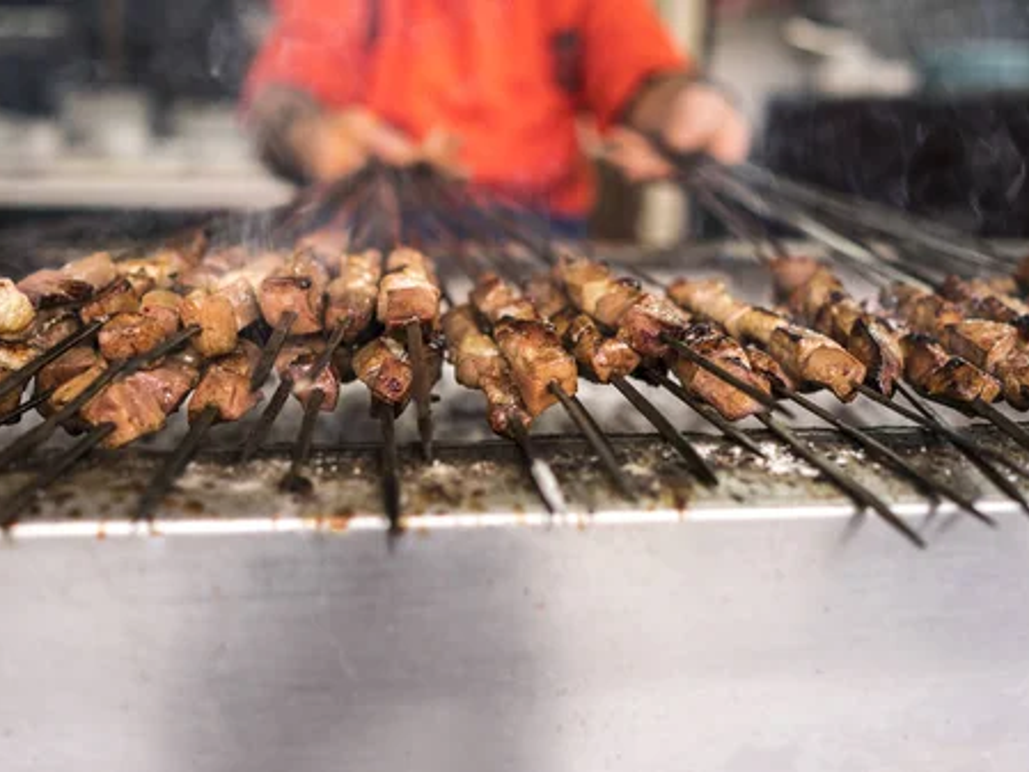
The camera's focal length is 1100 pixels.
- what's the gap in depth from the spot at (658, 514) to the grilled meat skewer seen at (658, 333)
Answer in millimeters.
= 131
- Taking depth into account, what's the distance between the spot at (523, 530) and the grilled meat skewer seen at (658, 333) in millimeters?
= 175
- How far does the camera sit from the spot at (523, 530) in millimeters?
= 411
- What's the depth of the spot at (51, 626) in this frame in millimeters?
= 409
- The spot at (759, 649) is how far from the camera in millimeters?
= 433
